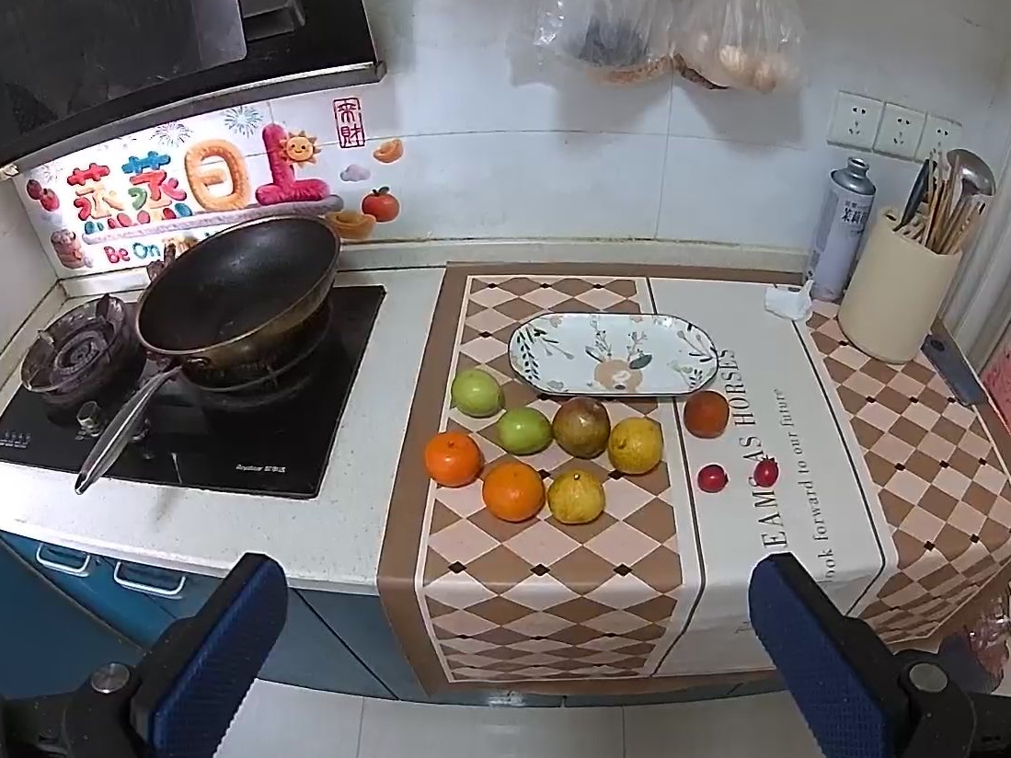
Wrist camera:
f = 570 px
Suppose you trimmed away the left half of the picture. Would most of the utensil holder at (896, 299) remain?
Yes.
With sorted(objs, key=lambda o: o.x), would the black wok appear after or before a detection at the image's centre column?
Before.
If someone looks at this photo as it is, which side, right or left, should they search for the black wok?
Left.
